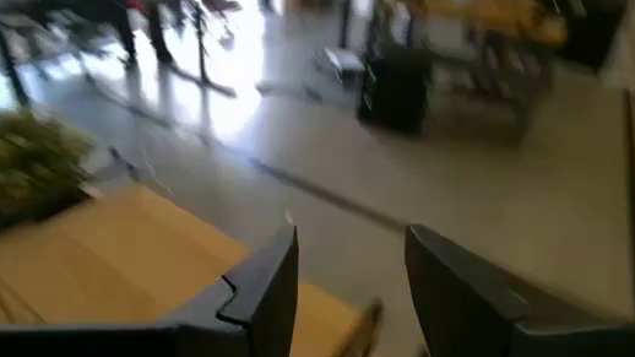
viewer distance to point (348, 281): 68 inches.
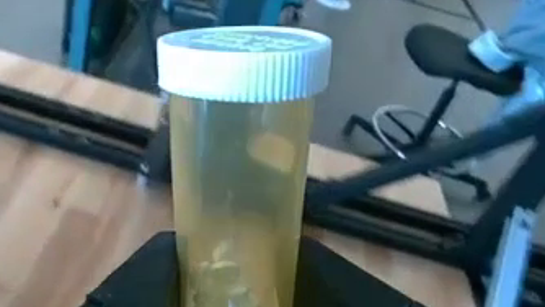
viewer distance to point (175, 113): 3 inches.
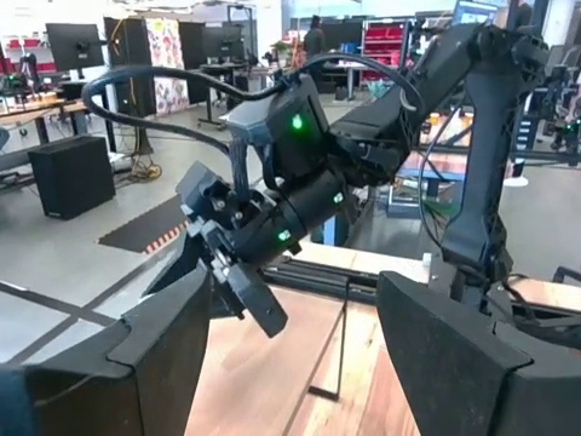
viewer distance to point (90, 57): 153 inches.
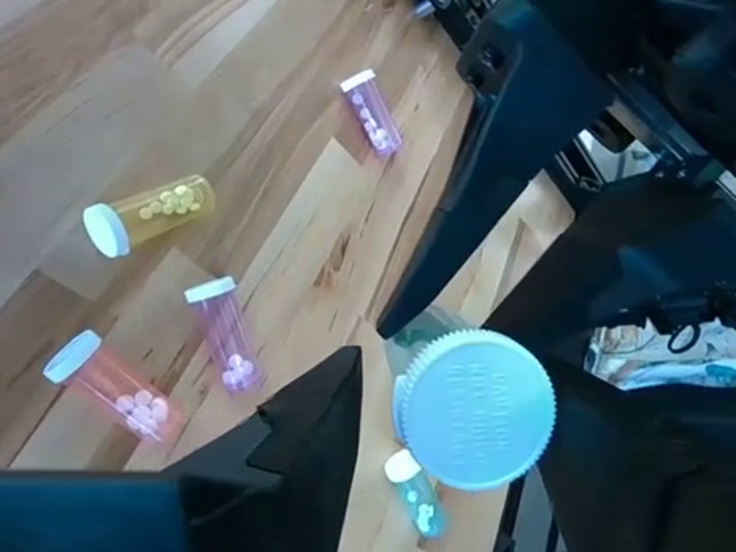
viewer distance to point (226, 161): 13 inches.
